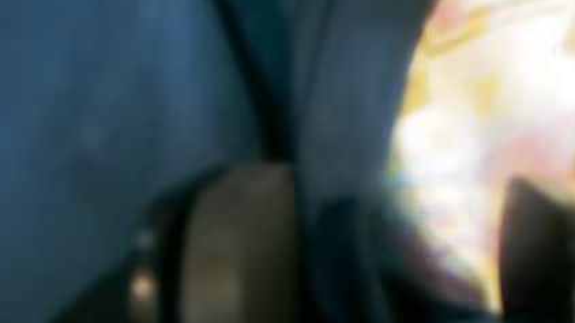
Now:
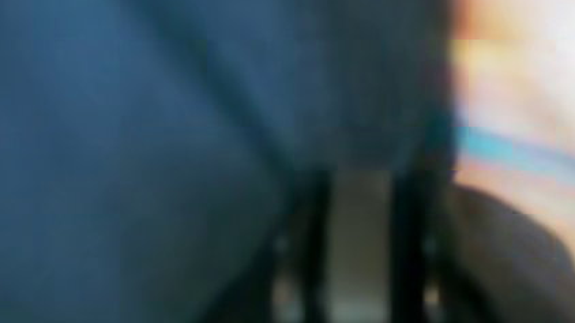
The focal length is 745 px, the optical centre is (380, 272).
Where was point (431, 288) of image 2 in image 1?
on the gripper
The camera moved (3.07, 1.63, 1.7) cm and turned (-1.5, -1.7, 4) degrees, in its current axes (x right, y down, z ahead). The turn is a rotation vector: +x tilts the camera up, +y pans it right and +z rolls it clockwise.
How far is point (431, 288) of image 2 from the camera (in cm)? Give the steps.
In image 1: it moves with the camera, so can't triangulate
Depth by eye ≈ 9.7 cm
